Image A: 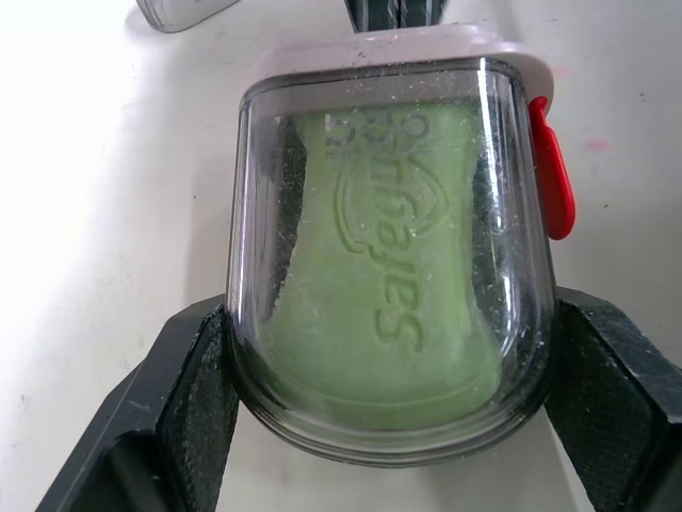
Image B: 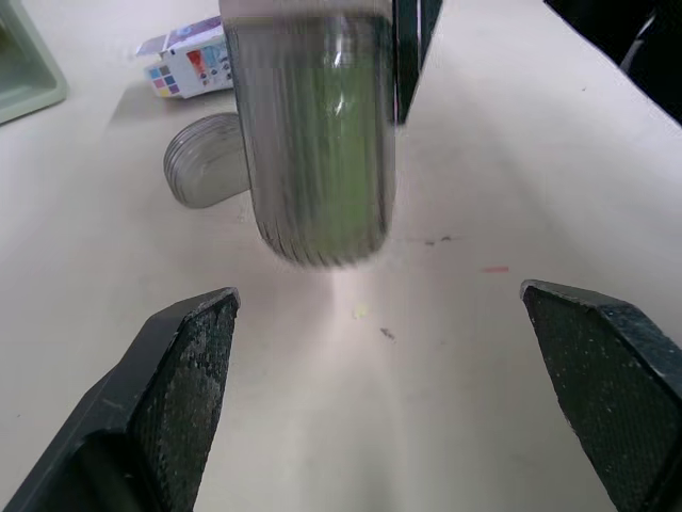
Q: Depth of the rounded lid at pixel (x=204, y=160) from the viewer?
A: Roughly 23.0 centimetres.
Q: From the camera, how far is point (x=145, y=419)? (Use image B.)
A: Roughly 5.7 centimetres.
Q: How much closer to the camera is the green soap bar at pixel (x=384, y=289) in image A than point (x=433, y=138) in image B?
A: 17.5 centimetres.
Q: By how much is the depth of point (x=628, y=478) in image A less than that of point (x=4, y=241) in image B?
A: 18.1 centimetres.
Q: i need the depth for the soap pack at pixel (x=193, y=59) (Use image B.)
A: Roughly 29.0 centimetres.
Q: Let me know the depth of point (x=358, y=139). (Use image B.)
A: Roughly 11.5 centimetres.
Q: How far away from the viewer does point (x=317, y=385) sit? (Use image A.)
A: Roughly 7.3 centimetres.
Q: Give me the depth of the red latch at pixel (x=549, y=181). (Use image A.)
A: Roughly 9.0 centimetres.
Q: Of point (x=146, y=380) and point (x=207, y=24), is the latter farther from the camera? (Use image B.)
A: Yes.
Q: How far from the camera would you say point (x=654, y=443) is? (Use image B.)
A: Roughly 6.1 centimetres.
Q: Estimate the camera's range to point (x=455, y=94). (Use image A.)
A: Roughly 8.3 centimetres.
